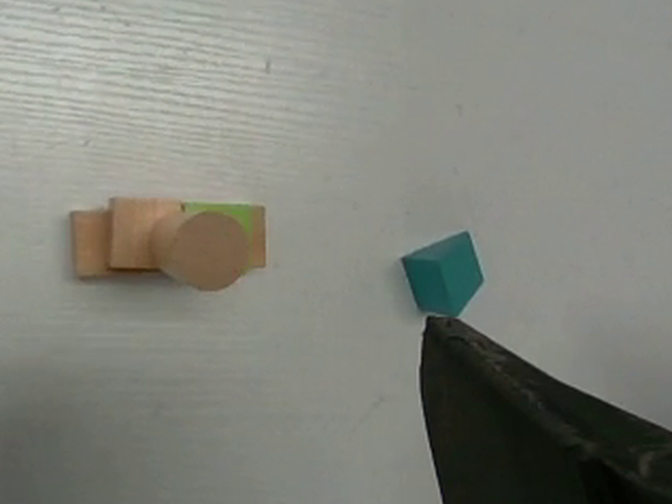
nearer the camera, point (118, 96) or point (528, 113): point (118, 96)
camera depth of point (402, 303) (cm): 38.1
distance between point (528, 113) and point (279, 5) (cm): 12.7
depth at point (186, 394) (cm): 34.8
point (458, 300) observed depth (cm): 35.9
